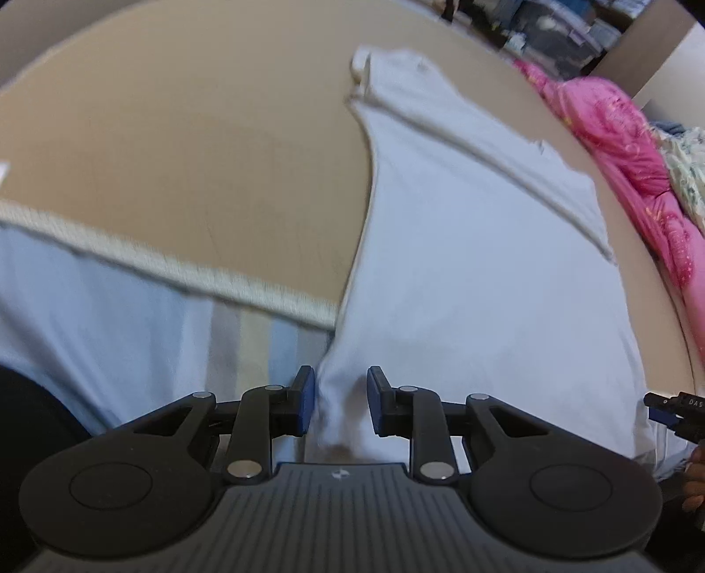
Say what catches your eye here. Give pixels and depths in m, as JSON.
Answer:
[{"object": "small white sleeveless garment", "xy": [463, 264], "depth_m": 0.251}, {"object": "pale blue striped sheet", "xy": [247, 339], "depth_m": 0.168}]

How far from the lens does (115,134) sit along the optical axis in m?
0.19

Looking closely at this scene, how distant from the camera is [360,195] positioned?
24.6cm

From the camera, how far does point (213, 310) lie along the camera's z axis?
6.58 inches

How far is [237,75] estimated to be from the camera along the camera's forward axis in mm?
275

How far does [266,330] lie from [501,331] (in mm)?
175

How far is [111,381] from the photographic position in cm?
13.0

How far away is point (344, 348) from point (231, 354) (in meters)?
0.06

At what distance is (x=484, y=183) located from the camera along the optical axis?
1.086 ft

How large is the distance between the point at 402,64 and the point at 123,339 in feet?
1.56

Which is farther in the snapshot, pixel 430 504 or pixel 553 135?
pixel 553 135

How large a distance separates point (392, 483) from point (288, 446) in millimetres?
98

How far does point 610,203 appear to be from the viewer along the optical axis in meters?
0.68

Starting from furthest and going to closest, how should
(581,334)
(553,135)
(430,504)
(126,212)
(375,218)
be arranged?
(553,135) > (581,334) > (375,218) > (126,212) > (430,504)

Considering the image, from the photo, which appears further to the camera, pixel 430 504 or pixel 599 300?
pixel 599 300

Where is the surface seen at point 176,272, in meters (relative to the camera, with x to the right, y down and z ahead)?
(-0.094, -0.014, 0.167)

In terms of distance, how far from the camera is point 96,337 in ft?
0.44

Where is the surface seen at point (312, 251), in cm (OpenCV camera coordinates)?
(-2.1, -2.9, 20.6)
